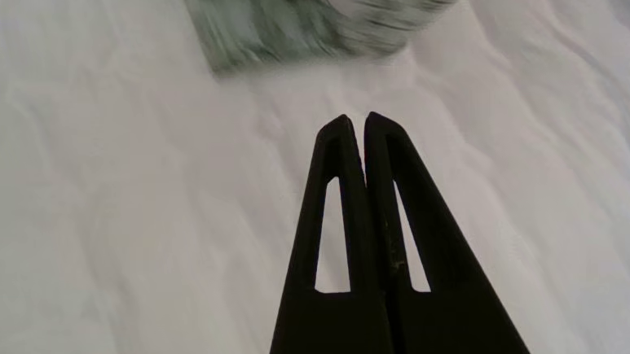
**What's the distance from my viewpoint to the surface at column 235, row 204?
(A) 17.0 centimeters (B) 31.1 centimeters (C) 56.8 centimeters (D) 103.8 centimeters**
(B)

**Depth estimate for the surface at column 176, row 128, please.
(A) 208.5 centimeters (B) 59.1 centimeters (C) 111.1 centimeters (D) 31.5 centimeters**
(D)

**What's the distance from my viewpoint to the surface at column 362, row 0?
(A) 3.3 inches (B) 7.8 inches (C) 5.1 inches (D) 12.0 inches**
(D)

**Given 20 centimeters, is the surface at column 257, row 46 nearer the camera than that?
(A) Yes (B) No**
(B)

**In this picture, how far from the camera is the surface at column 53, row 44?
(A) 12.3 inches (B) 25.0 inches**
(A)

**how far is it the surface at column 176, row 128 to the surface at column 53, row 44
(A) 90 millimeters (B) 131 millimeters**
(A)

